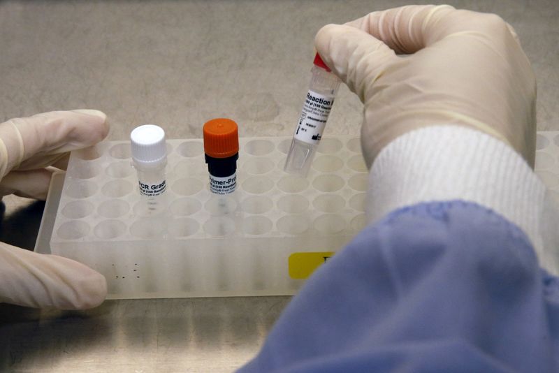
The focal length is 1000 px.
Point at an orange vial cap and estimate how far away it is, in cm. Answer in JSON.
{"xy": [221, 138], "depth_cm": 31.3}
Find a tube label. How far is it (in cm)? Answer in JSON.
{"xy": [314, 117], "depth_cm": 31.7}
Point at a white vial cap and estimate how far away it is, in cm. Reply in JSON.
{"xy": [148, 144], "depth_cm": 31.3}
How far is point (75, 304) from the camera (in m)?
0.312
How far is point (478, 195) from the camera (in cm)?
23.9
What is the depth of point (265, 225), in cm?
32.2
